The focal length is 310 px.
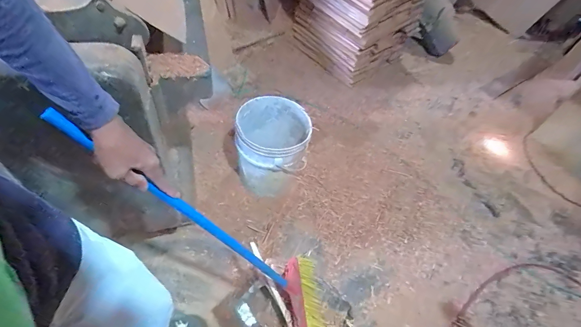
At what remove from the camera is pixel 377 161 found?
1788 mm

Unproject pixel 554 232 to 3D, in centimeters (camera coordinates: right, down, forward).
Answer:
(138.3, 36.3, 162.9)

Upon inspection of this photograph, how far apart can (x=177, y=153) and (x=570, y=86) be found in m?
2.40

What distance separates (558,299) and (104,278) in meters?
1.81

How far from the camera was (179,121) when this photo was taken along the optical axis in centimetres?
145.7

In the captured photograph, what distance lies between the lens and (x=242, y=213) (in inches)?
58.82

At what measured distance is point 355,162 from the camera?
175.1 cm

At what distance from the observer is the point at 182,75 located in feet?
2.87

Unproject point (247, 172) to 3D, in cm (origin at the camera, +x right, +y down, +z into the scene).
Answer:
(-19.5, 4.2, 140.4)

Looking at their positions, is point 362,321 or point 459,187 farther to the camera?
point 459,187

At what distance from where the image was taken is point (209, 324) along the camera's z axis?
118.2cm

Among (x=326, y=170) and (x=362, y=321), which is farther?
(x=326, y=170)

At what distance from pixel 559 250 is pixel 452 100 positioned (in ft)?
3.56

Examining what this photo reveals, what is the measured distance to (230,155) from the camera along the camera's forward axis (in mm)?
1696

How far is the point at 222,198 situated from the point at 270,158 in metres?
0.40

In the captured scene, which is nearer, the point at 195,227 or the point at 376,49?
the point at 195,227

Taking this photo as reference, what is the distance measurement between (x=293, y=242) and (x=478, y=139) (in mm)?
1377

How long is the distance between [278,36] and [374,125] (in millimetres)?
1133

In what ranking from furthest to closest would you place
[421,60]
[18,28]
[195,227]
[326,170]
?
[421,60] > [326,170] > [195,227] > [18,28]

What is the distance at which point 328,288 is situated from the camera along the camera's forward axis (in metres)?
1.01

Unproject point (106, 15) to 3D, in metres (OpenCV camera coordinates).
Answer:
(-0.406, -0.327, 0.688)

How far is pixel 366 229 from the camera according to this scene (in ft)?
4.94

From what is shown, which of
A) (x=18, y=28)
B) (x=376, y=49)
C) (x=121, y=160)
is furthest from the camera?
(x=376, y=49)
